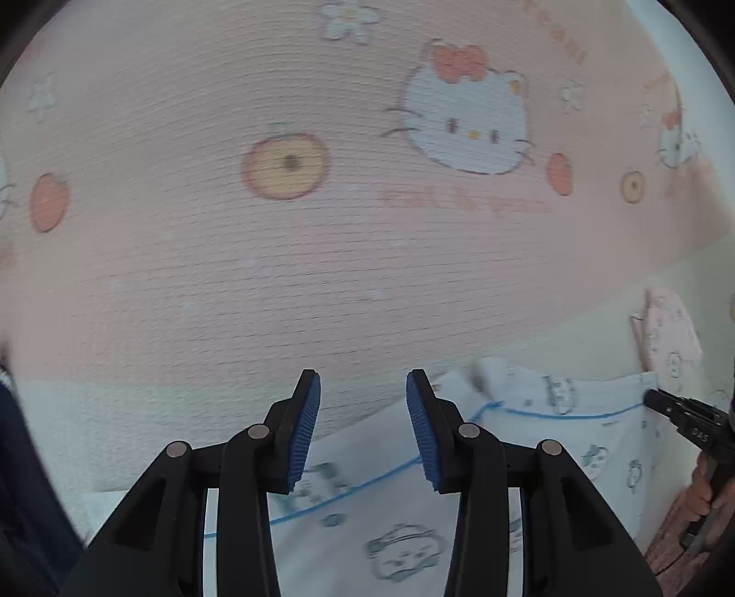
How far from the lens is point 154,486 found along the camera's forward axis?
46 mm

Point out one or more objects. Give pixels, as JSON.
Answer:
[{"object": "dark blue cloth", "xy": [28, 504]}, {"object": "folded pink garment", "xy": [669, 340]}]
